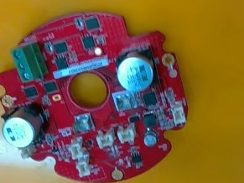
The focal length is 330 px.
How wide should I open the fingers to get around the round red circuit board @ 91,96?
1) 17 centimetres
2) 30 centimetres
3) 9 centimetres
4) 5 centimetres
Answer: 3
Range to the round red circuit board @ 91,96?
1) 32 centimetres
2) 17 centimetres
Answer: 2
